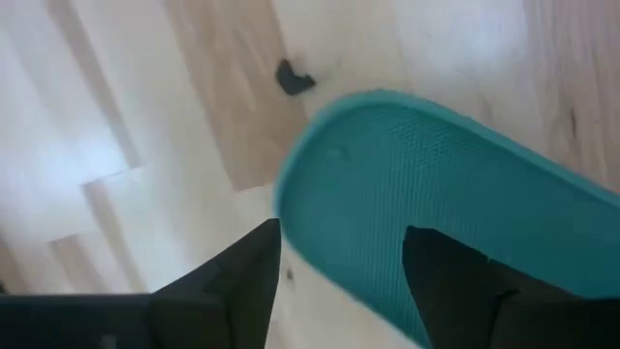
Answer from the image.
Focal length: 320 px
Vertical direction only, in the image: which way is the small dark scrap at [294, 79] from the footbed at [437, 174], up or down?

up

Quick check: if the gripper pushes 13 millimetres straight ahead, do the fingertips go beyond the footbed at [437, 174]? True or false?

false

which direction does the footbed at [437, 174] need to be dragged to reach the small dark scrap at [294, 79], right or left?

left

